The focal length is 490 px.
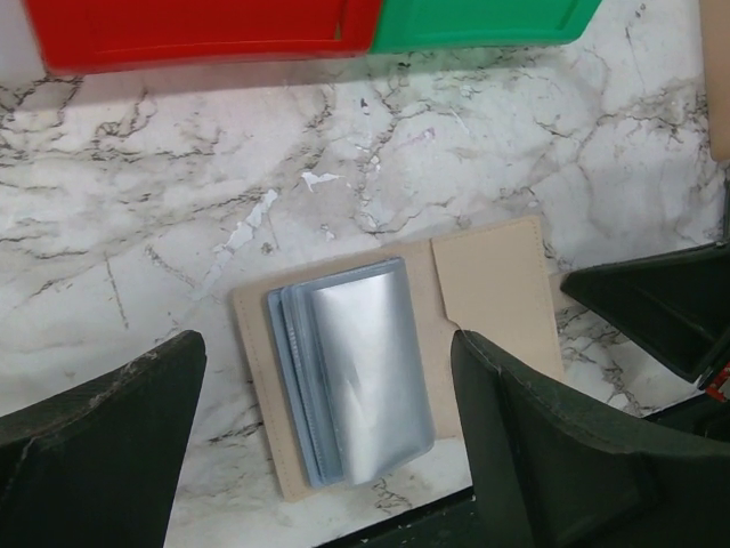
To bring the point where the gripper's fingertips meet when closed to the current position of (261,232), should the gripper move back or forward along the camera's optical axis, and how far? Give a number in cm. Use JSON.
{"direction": "forward", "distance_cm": 7.2}

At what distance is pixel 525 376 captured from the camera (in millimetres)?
105

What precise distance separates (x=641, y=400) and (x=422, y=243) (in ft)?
0.658

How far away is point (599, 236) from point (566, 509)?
0.269 m

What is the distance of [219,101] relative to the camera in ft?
0.692

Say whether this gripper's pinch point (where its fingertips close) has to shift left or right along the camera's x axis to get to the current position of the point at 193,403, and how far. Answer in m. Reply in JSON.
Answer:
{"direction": "left", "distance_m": 0.037}

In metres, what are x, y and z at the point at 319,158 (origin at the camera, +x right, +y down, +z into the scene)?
(-0.021, -0.054, 0.231)

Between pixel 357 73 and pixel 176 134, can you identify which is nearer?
pixel 176 134

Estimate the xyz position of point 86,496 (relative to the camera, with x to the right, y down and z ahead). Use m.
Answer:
(-0.046, 0.036, 0.079)

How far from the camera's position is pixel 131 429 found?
96 millimetres

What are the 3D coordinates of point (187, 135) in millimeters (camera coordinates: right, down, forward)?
(-75, -58, 206)

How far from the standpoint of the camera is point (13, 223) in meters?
0.181

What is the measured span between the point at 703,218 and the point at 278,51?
0.319 meters

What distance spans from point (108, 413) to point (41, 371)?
12.8 centimetres

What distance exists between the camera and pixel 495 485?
0.351 feet

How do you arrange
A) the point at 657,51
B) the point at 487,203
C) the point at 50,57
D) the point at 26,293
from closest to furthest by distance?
1. the point at 50,57
2. the point at 26,293
3. the point at 487,203
4. the point at 657,51

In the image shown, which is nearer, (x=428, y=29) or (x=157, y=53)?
(x=157, y=53)

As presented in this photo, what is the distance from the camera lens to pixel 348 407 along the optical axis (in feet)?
0.756

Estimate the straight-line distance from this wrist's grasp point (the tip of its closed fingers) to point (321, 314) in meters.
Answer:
0.080

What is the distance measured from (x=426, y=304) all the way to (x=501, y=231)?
0.060 m

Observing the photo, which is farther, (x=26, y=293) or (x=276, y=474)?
(x=276, y=474)

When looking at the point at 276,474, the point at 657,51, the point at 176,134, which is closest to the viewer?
the point at 176,134

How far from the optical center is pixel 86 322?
19.2cm

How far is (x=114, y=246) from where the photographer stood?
196mm

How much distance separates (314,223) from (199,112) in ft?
0.225

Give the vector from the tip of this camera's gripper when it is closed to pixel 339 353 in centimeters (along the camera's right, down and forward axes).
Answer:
(-0.1, 1.6, 8.1)

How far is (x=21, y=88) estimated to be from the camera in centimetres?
18.1
